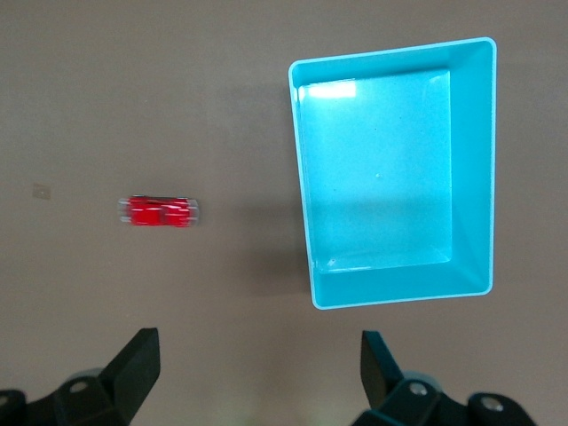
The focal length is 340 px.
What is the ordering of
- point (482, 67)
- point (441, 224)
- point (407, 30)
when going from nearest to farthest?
point (482, 67) < point (407, 30) < point (441, 224)

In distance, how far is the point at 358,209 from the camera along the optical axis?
534 millimetres

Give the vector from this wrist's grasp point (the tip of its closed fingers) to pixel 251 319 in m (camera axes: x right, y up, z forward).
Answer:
(-0.048, -0.118, 0.414)

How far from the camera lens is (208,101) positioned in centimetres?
51.0

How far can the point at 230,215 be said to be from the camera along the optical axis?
543mm

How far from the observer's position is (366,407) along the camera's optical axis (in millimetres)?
605

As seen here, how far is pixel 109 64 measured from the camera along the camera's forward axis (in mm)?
503

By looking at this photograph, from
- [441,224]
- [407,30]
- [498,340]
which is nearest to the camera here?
[407,30]

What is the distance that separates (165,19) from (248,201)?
0.289 m

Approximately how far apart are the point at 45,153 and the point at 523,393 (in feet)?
2.911

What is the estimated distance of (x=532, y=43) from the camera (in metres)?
0.480

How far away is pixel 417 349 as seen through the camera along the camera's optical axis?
1.901ft

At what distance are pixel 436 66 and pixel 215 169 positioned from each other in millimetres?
352

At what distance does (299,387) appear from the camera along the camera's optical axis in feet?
1.973

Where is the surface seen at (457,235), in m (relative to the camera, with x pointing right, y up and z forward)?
(0.259, -0.032, 0.518)

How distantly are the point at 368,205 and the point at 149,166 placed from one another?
34.5 centimetres

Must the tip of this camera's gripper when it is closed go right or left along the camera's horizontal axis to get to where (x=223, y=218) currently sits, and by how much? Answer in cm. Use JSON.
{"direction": "left", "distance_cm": 8.9}

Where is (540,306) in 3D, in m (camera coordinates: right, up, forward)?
(0.416, -0.151, 0.557)

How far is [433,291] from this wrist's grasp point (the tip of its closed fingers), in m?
0.374

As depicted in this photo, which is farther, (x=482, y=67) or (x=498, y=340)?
(x=498, y=340)

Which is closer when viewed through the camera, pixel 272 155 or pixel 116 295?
pixel 272 155

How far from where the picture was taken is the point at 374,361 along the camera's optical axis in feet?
0.410

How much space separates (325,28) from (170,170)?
30.9 centimetres

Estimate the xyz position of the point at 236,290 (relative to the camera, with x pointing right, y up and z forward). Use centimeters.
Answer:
(-8.2, -12.6, 56.8)

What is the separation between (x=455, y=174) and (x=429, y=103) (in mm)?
111

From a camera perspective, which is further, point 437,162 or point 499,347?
point 499,347

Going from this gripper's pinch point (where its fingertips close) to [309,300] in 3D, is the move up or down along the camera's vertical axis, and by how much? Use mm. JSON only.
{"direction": "down", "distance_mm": 82}
